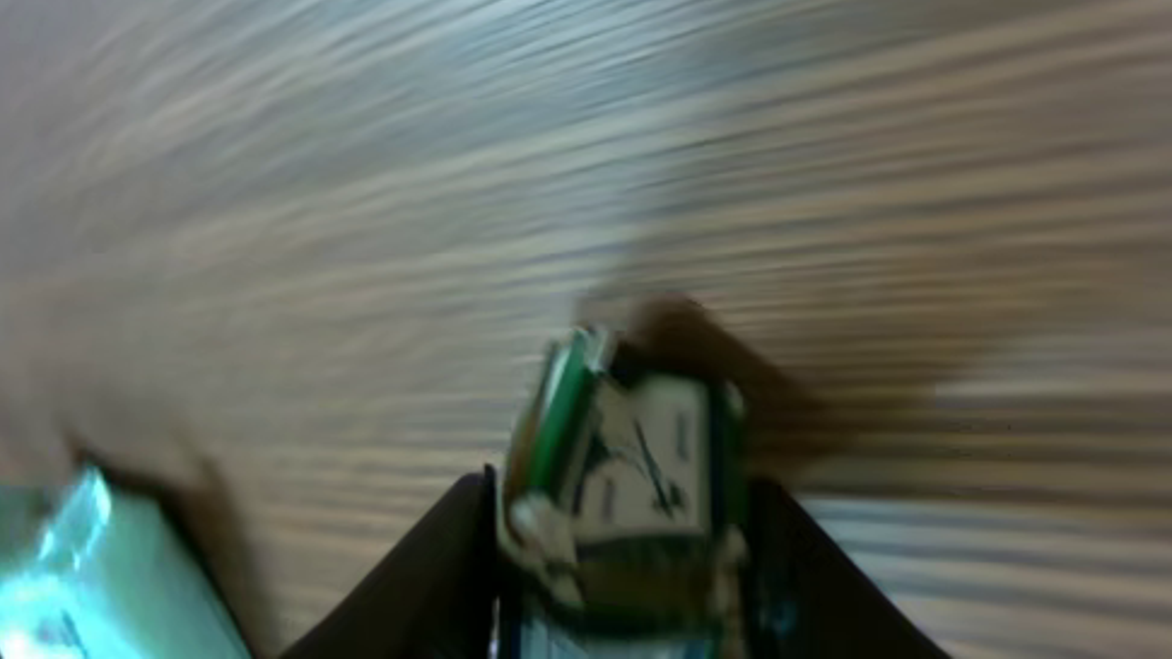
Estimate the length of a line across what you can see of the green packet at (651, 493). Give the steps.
Physical size ≈ 2.6 cm
Edge pixels: (503, 491), (744, 495)
Size in pixels = √((744 - 503)² + (495 - 491)²) = 241 px
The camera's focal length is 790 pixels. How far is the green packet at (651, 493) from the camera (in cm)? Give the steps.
Depth = focal length · physical size / size in pixels = 790 · 2.6 / 241 = 8.5 cm
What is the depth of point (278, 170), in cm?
12.2
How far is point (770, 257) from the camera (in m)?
0.089
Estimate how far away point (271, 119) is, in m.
0.118
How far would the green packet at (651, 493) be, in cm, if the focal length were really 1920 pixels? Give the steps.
Depth = focal length · physical size / size in pixels = 1920 · 2.6 / 241 = 20.7 cm
